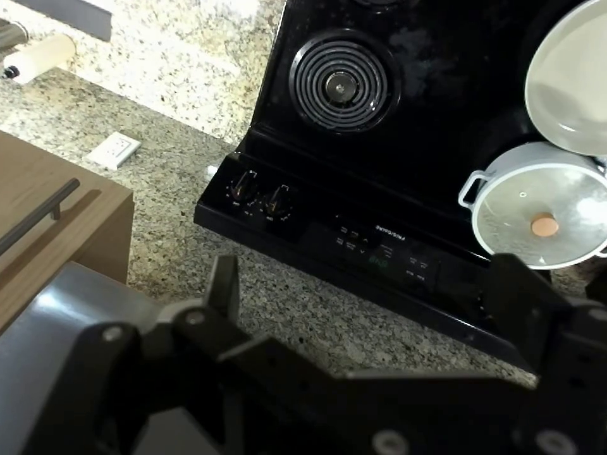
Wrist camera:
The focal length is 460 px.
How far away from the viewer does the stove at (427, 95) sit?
947 mm
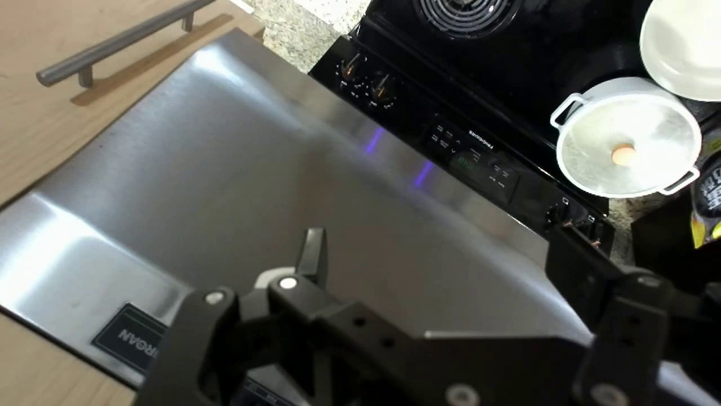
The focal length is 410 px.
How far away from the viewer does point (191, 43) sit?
421 mm
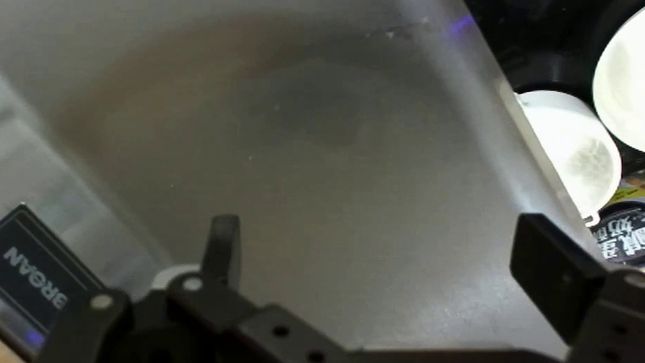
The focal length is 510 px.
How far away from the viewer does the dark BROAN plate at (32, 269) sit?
181 mm
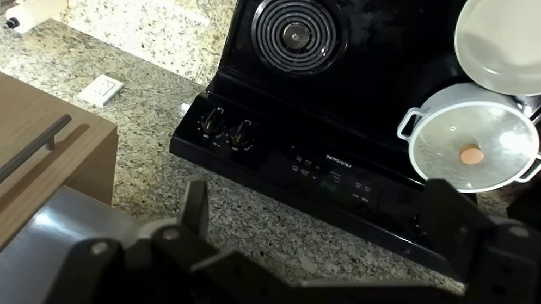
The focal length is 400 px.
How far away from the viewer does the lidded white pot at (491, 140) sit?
905 mm
